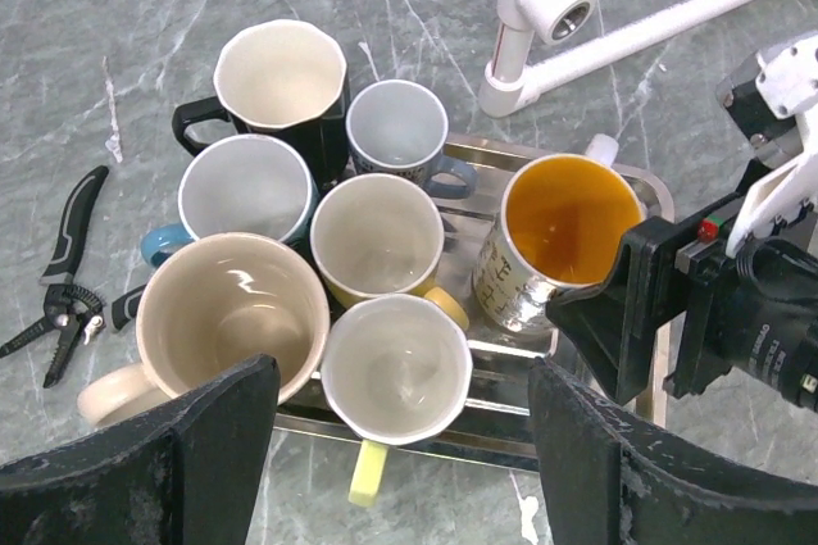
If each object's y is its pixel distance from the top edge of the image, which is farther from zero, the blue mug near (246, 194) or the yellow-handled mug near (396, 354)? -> the yellow-handled mug
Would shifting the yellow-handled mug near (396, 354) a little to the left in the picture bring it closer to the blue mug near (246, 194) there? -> yes
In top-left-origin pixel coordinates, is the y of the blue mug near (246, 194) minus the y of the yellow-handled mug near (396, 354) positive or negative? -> negative
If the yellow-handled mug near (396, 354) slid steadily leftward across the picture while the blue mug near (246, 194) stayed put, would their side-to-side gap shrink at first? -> yes
